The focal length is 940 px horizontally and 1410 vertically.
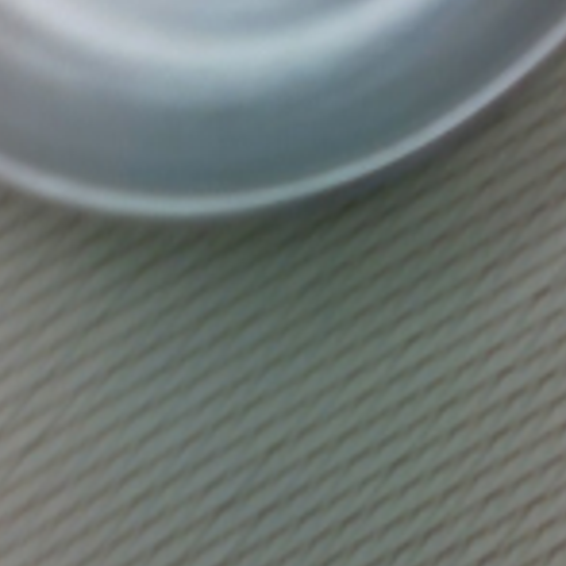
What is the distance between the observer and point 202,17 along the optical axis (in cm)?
13.3

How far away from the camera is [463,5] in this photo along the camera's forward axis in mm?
131

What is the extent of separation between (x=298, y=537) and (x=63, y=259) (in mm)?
42

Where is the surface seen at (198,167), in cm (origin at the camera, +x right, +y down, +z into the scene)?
(-1.1, -1.0, 12.7)

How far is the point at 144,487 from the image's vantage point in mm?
132

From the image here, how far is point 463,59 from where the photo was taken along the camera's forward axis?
12.9 cm

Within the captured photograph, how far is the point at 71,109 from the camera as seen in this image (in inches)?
5.06

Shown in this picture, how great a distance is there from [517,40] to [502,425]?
0.036 meters

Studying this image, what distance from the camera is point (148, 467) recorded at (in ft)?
0.434

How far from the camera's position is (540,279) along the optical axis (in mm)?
134

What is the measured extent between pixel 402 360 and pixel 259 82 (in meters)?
0.033

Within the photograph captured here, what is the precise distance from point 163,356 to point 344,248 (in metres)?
0.027

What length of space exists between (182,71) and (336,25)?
2.2cm

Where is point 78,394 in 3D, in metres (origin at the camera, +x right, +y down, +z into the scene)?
(-0.029, 0.010, 0.132)

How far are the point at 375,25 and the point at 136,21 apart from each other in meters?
0.033

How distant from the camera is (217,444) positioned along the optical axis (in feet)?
0.434

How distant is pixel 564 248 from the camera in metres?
0.134

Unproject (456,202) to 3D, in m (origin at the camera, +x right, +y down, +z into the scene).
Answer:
(0.025, -0.008, 0.134)
